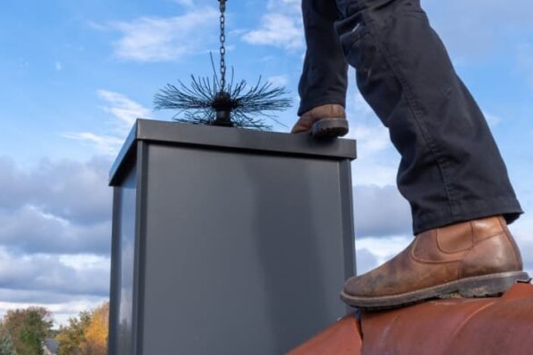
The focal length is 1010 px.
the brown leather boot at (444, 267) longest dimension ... 1 foot
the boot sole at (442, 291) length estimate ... 1 foot
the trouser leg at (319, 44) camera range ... 7 feet
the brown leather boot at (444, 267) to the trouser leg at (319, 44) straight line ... 3 feet
